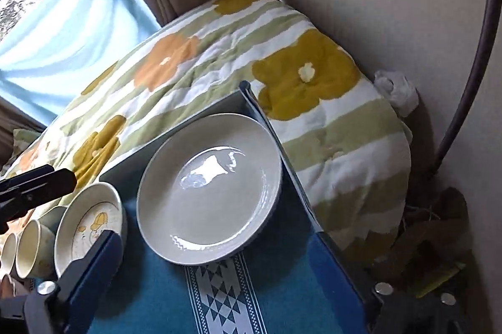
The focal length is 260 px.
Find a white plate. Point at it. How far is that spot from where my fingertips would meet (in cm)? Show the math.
Where the fingertips would meet: pixel (216, 236), depth ≈ 12.9 cm
White plate: pixel (209, 188), depth ≈ 30.2 cm
Ahead = object depth − fingertip depth = 30.2 − 12.9 = 17.3 cm
Right of the fingertips ≈ -0.7 cm
Down from the fingertips ≈ -0.9 cm
Distance = √(ahead² + right² + down²) = √(17.3² + (-0.7)² + (-0.9)²) = 17.3 cm
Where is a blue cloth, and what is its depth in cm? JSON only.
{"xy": [90, 18], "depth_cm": 111.7}
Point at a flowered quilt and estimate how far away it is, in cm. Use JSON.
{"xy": [344, 141], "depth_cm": 43.1}
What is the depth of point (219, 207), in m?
0.283
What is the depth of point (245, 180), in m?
0.270
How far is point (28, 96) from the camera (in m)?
1.332
